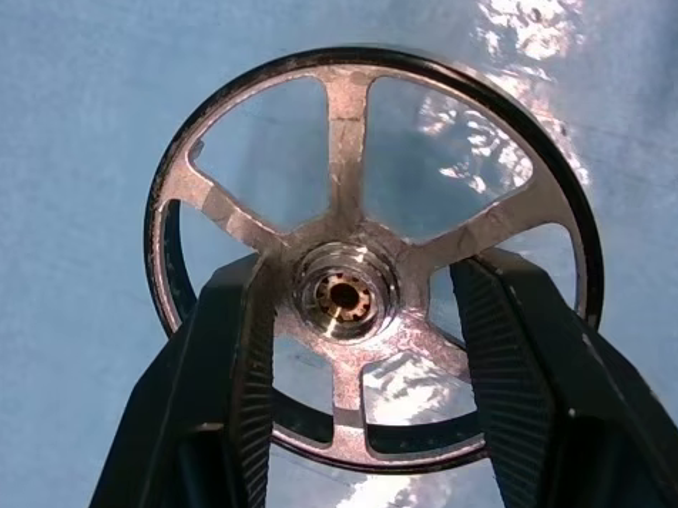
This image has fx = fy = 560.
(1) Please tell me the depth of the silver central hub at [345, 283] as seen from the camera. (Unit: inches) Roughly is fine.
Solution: It's roughly 4 in from the lens.
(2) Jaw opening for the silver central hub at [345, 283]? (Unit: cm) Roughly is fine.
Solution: Probably around 2 cm.
